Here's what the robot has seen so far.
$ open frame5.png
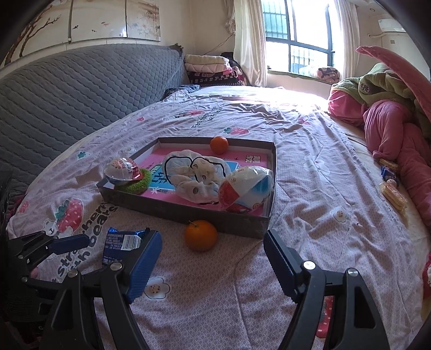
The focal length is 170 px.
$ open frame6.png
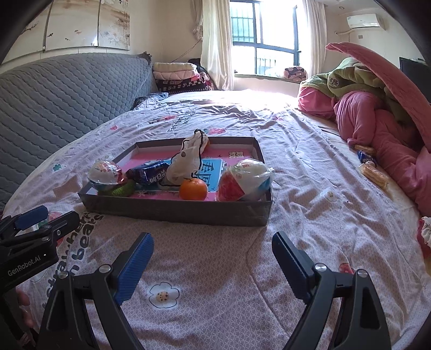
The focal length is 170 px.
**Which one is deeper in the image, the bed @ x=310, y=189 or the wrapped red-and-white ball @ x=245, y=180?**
The bed, I'd say.

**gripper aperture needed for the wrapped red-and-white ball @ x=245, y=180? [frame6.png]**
Maybe 6.1 cm.

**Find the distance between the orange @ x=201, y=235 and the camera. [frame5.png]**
Around 17.5 cm.

